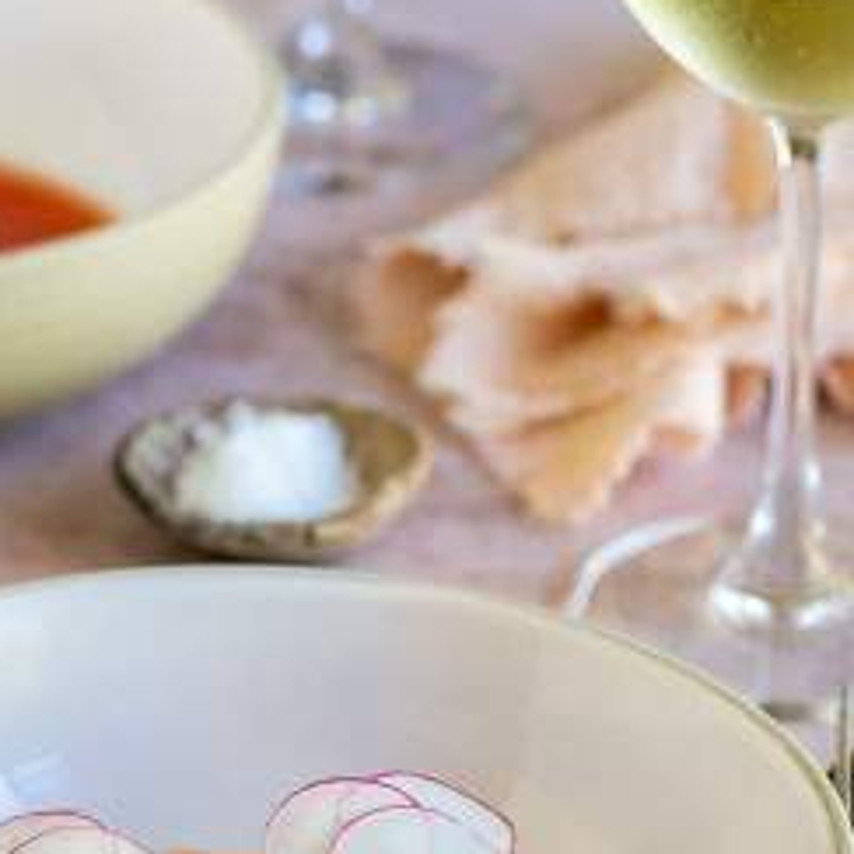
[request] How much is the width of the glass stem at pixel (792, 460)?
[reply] 0.9 cm
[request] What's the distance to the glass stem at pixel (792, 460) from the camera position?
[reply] 107.9 cm
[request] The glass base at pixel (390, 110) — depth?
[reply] 134.8 cm
